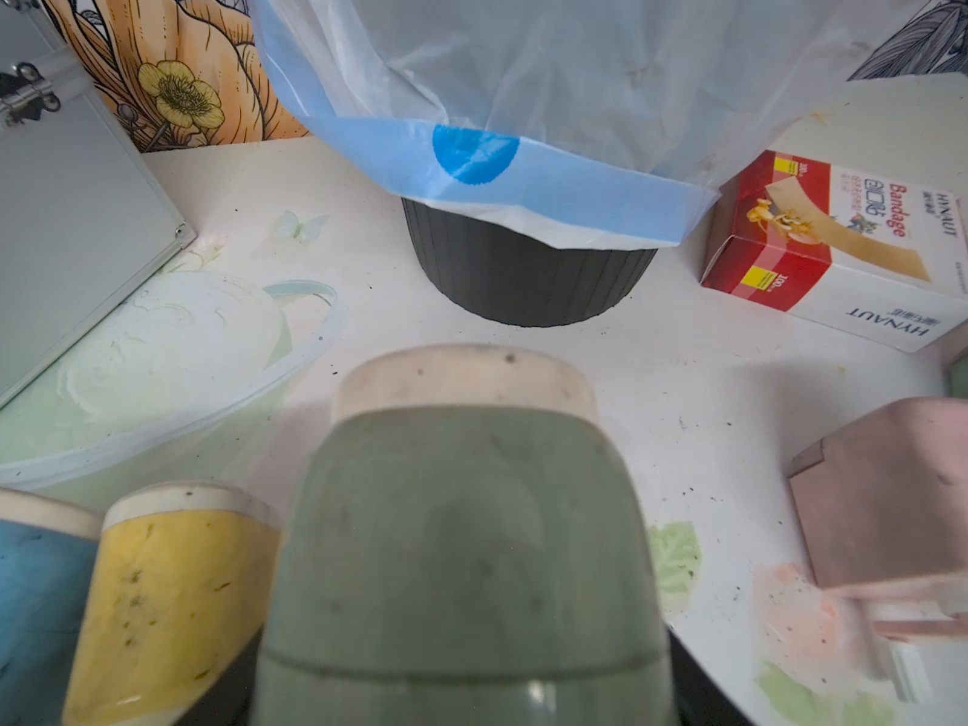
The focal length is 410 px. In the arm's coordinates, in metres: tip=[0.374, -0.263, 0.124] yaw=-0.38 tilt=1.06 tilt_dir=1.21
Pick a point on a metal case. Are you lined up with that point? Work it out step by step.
Metal case: pixel (11, 252)
Going straight down, the gripper lands at: (473, 613)
Offset right in the picture ≈ -0.260 m
Offset up in the picture ≈ 0.161 m
Picture right, in the arm's axes = (cos(yaw), sin(yaw)) = (cos(-0.38), sin(-0.38)) = (0.929, -0.371)
Picture up, in the arm's axes = (-sin(yaw), cos(yaw)) = (0.371, 0.929)
Move = offset right × picture right + offset up × picture up = -0.260 × (0.929, -0.371) + 0.161 × (0.371, 0.929) = (-0.182, 0.246) m
Target = tip + move = (0.374, -0.263) + (-0.182, 0.246) = (0.192, -0.017) m
Length of the move = √((-0.182)² + 0.246²) = 0.306 m
Lined up (within 0.02 m)? 0.306 ≥ 0.02, so no
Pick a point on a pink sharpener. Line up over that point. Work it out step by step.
Pink sharpener: pixel (930, 504)
Going straight down, the gripper lands at: (473, 613)
Offset right in the picture ≈ 0.164 m
Offset up in the picture ≈ 0.028 m
Picture right, in the arm's axes = (cos(yaw), sin(yaw)) = (cos(-0.38), sin(-0.38)) = (0.929, -0.371)
Picture up, in the arm's axes = (-sin(yaw), cos(yaw)) = (0.371, 0.929)
Move = offset right × picture right + offset up × picture up = 0.164 × (0.929, -0.371) + 0.028 × (0.371, 0.929) = (0.163, -0.035) m
Target = tip + move = (0.374, -0.263) + (0.163, -0.035) = (0.537, -0.298) m
Length of the move = √(0.163² + (-0.035)²) = 0.167 m
Already lined up (within 0.02 m)? 0.167 ≥ 0.02, so no
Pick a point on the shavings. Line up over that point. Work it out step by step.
Shavings: pixel (680, 423)
Going straight down, the gripper lands at: (473, 613)
Offset right in the picture ≈ 0.123 m
Offset up in the picture ≈ 0.090 m
Picture right, in the arm's axes = (cos(yaw), sin(yaw)) = (cos(-0.38), sin(-0.38)) = (0.929, -0.371)
Picture up, in the arm's axes = (-sin(yaw), cos(yaw)) = (0.371, 0.929)
Move = offset right × picture right + offset up × picture up = 0.123 × (0.929, -0.371) + 0.090 × (0.371, 0.929) = (0.148, 0.038) m
Target = tip + move = (0.374, -0.263) + (0.148, 0.038) = (0.522, -0.225) m
Length of the move = √(0.148² + 0.038²) = 0.153 m
Already lined up (within 0.02 m)? 0.153 ≥ 0.02, so no
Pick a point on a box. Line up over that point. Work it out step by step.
Box: pixel (843, 252)
Going straight down, the gripper lands at: (473, 613)
Offset right in the picture ≈ 0.229 m
Offset up in the picture ≈ 0.176 m
Picture right, in the arm's axes = (cos(yaw), sin(yaw)) = (cos(-0.38), sin(-0.38)) = (0.929, -0.371)
Picture up, in the arm's axes = (-sin(yaw), cos(yaw)) = (0.371, 0.929)
Move = offset right × picture right + offset up × picture up = 0.229 × (0.929, -0.371) + 0.176 × (0.371, 0.929) = (0.278, 0.079) m
Target = tip + move = (0.374, -0.263) + (0.278, 0.079) = (0.652, -0.184) m
Length of the move = √(0.278² + 0.079²) = 0.289 m
Already lined up (within 0.02 m)? 0.289 ≥ 0.02, so no
